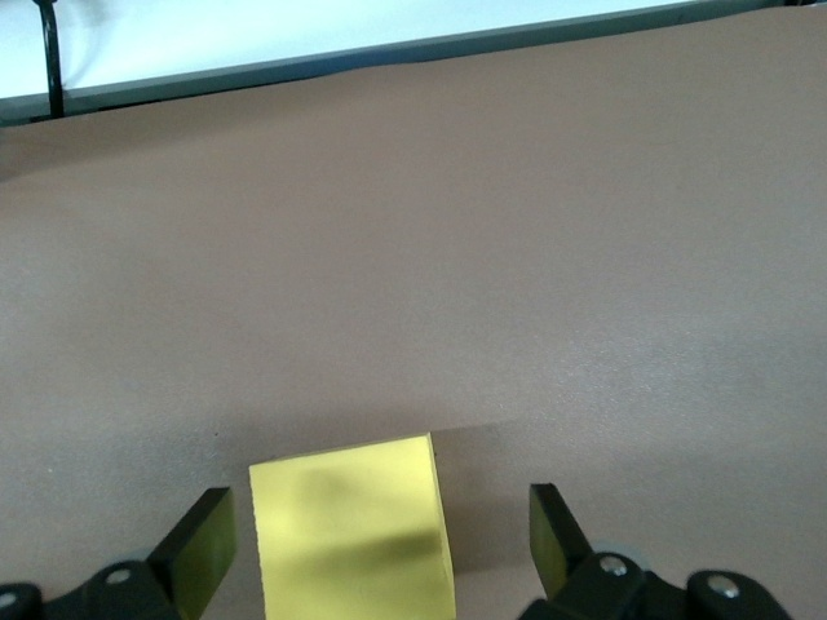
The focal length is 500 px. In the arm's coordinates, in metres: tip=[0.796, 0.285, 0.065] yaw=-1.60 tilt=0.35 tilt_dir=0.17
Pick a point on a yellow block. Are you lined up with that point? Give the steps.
Yellow block: at (349, 519)
Where the gripper would land: (385, 491)
Offset right in the picture ≈ -0.013 m
Offset up in the picture ≈ -0.009 m
Picture right, in the arm's axes = (cos(yaw), sin(yaw)) = (cos(-1.60), sin(-1.60)) = (-0.029, -1.000)
Picture up, in the arm's axes = (-sin(yaw), cos(yaw)) = (1.000, -0.029)
Move = offset right × picture right + offset up × picture up = -0.013 × (-0.029, -1.000) + (-0.009) × (1.000, -0.029) = (-0.009, 0.013) m
Goal = tip + move = (0.796, 0.285) + (-0.009, 0.013) = (0.787, 0.298) m
Distance to move = √((-0.009)² + 0.013²) = 0.016 m
Lined up (within 0.02 m)? 0.016 < 0.02, so yes
